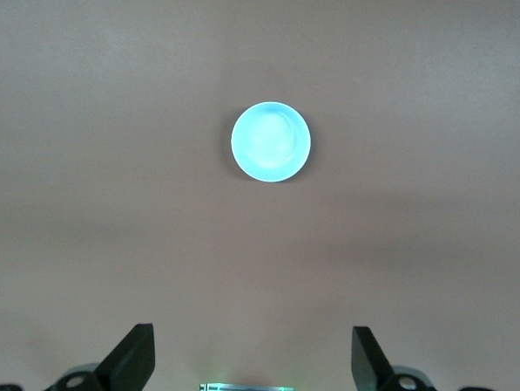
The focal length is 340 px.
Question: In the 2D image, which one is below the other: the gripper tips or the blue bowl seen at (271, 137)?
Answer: the gripper tips

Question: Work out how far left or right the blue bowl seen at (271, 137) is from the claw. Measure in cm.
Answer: right 0.3

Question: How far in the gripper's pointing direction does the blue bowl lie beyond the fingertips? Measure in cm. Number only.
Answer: 40.5

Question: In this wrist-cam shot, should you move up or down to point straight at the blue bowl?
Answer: up

